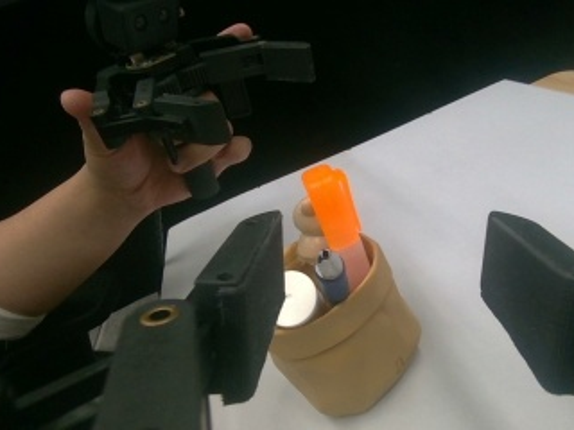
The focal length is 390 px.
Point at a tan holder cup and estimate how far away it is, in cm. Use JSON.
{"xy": [341, 355], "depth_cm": 18.4}
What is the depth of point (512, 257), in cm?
8.7
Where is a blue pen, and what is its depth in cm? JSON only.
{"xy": [330, 266], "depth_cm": 13.6}
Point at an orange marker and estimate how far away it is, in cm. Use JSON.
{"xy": [325, 180], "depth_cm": 17.7}
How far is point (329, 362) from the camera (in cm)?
18.4
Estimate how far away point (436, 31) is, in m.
1.06
